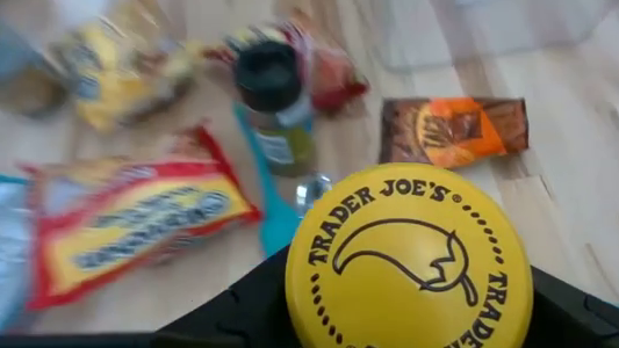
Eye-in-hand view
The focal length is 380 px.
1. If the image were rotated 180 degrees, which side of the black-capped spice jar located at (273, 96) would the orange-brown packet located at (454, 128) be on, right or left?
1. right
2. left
2
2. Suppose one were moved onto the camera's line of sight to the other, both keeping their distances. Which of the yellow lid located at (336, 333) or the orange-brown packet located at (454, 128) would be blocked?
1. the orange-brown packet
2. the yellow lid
1
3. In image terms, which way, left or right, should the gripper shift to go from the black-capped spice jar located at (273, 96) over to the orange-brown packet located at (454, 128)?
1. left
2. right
2
